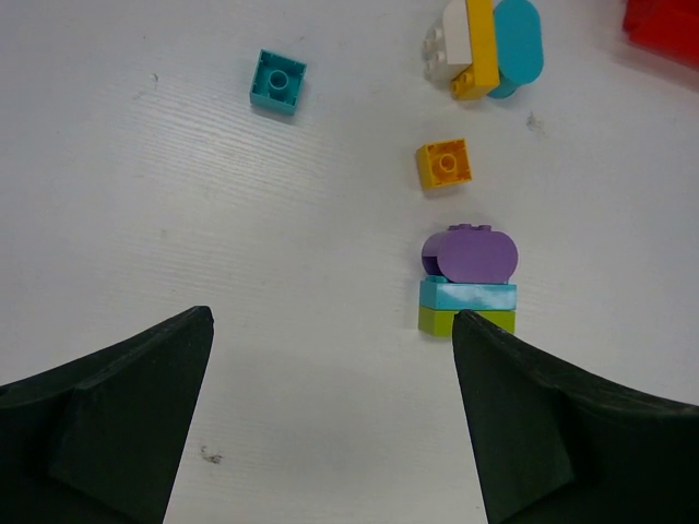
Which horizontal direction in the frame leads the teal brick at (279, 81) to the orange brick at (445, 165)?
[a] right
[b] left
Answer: [a] right
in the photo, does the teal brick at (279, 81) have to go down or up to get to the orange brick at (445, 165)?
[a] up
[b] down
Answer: [b] down
